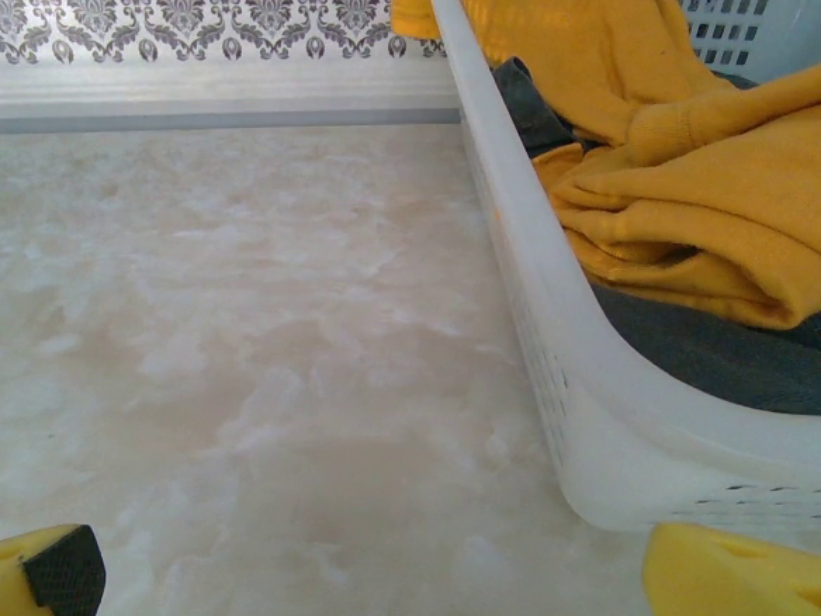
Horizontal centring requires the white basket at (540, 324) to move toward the left.
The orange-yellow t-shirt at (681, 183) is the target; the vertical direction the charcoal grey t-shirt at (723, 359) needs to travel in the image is up.
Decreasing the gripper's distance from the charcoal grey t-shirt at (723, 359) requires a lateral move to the right.
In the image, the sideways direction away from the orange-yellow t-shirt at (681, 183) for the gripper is left.
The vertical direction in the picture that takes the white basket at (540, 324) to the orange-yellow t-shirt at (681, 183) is up.
